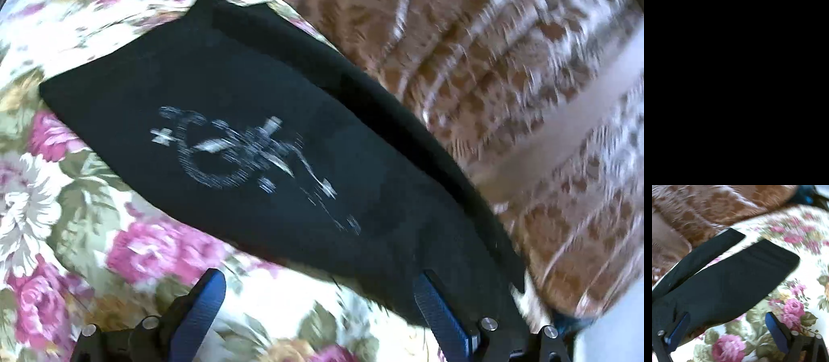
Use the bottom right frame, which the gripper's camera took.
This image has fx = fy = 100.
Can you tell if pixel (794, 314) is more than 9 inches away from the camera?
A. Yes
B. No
B

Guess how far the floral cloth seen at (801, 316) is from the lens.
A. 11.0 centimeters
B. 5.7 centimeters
A

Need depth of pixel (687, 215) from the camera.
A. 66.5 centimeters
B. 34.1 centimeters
B

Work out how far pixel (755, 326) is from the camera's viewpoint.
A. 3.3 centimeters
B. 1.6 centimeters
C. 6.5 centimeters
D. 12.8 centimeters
D

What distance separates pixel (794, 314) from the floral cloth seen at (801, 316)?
1.2 centimeters

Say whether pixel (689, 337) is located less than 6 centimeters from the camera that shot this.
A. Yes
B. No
B

